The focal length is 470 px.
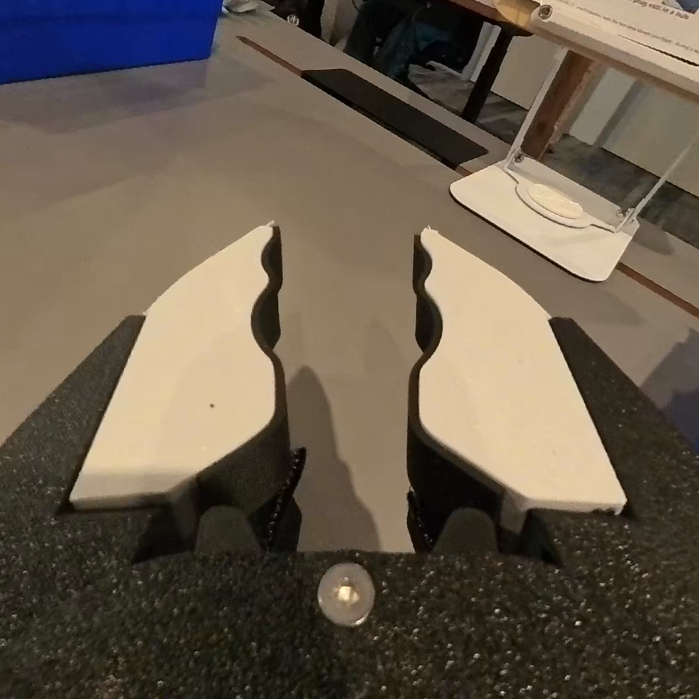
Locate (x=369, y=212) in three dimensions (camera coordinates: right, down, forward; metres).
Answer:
(0.016, -0.120, 0.381)

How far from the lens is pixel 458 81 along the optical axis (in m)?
3.566

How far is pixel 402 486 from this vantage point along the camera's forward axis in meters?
0.228

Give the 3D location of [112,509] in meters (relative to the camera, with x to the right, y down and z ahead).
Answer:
(-0.031, 0.019, 0.064)

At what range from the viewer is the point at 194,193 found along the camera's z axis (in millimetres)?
326

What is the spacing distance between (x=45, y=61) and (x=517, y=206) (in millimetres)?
453

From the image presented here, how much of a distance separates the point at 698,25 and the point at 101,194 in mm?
478

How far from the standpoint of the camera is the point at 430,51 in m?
2.187

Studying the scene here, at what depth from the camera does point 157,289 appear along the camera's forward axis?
259 millimetres

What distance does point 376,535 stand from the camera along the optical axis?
0.690 feet

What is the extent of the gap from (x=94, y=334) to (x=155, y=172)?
0.523ft

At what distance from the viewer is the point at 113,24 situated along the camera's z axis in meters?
0.380

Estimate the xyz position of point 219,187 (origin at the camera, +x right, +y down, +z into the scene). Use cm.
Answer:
(-10.0, -12.6, 34.0)

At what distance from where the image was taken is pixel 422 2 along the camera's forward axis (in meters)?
1.575

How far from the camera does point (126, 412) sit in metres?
0.075

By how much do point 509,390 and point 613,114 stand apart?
13.048 feet
